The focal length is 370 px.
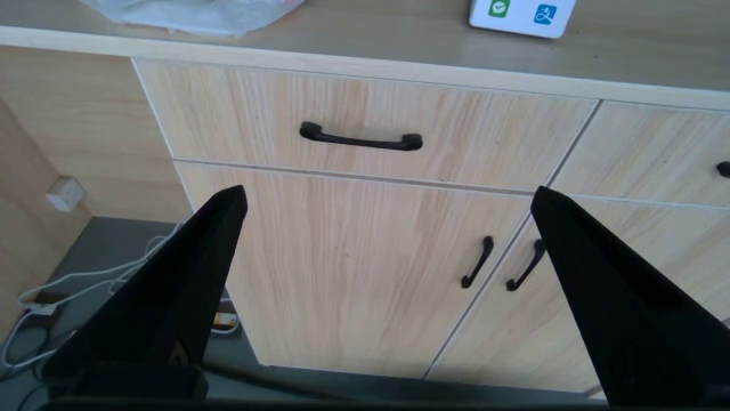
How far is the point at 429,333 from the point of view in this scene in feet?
2.415

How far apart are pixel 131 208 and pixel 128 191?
88 millimetres

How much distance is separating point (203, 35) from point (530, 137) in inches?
12.43

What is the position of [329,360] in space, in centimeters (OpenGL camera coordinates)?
(-8.5, -35.0, -88.8)

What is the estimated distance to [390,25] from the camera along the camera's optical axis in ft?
1.179

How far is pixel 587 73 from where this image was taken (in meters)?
0.320

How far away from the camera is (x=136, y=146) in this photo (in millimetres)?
1031

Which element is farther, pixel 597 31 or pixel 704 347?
pixel 597 31

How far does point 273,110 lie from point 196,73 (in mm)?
73

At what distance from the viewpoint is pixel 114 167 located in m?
1.095

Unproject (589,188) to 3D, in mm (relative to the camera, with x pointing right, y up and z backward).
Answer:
(246, 25, -413)

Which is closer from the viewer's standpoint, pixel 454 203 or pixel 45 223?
pixel 454 203

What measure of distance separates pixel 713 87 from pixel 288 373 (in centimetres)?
101.3

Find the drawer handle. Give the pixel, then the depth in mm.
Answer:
[359,139], 373 mm

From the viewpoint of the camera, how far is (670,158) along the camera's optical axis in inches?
14.72

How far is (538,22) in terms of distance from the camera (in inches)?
13.75

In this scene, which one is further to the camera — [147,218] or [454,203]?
[147,218]

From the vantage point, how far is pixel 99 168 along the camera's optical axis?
3.618 feet
